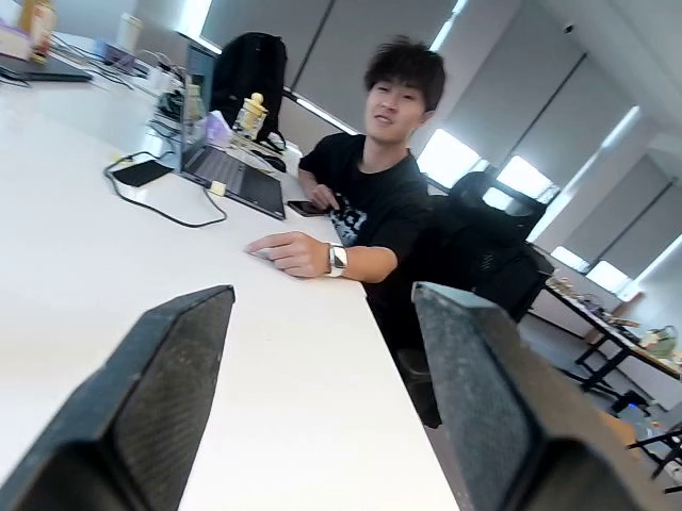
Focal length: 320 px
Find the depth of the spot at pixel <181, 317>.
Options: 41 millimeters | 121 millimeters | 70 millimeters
70 millimeters
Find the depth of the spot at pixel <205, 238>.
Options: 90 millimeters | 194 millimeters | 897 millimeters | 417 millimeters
417 millimeters
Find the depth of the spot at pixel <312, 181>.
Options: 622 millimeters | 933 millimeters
933 millimeters
